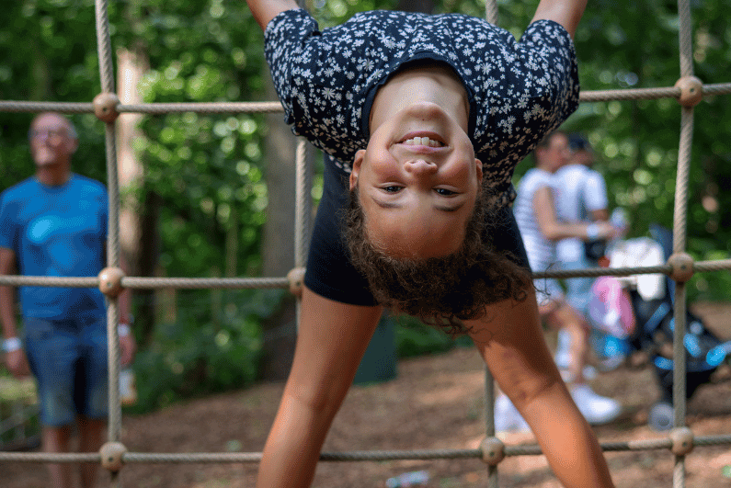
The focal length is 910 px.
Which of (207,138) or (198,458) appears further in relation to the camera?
(207,138)

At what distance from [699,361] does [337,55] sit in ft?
10.5

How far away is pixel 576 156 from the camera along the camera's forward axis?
4.65m

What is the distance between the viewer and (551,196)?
447 cm

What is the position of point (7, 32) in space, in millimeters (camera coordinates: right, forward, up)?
(-3016, 7921, 1787)

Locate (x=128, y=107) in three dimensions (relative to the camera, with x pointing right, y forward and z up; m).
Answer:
(-0.59, 2.34, 0.34)

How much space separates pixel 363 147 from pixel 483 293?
0.35m

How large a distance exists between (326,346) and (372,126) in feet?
1.75

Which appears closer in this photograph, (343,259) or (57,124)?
(343,259)

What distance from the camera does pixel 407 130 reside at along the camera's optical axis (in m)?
1.53

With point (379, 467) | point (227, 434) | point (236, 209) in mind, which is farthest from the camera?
point (236, 209)

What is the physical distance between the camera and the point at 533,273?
1.98 meters

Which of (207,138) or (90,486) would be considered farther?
(207,138)

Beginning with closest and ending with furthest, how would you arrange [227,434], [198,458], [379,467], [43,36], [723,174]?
[198,458] < [379,467] < [227,434] < [43,36] < [723,174]

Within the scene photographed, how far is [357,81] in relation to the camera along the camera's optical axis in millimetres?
1659

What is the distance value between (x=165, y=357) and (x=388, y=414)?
2.16 metres

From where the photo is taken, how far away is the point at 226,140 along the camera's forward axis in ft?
25.8

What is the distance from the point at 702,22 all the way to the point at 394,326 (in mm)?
3904

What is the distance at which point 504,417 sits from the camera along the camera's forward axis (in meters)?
4.58

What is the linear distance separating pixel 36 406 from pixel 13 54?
12.0 feet

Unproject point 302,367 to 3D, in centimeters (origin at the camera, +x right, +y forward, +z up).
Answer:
(-13, 196, -26)

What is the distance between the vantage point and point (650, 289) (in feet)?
14.3

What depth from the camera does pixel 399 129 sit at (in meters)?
1.53
